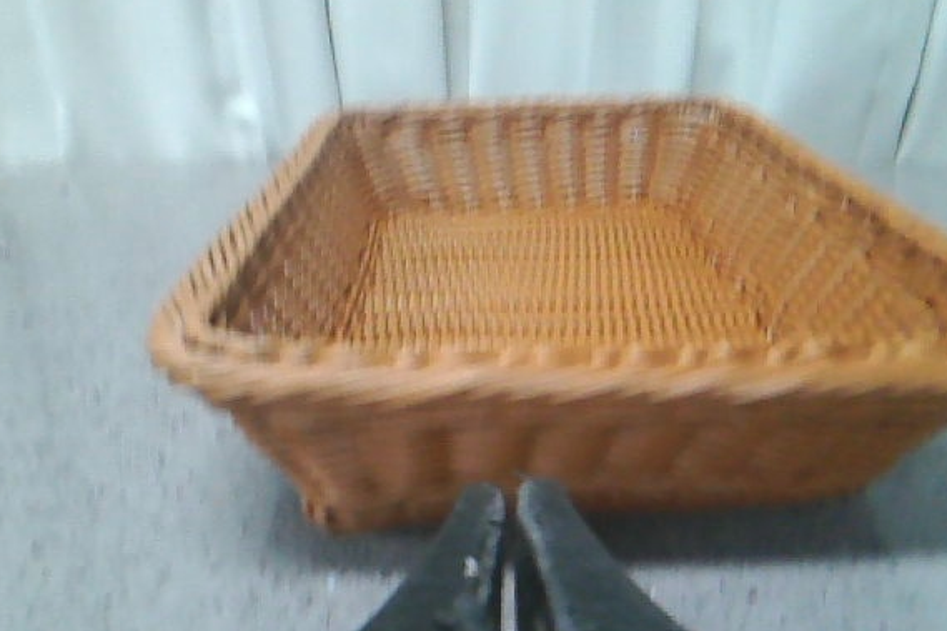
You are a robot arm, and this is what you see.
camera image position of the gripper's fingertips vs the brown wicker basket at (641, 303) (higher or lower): lower
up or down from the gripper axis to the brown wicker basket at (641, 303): down
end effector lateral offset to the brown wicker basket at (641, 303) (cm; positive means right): +6
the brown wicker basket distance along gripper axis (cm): 25
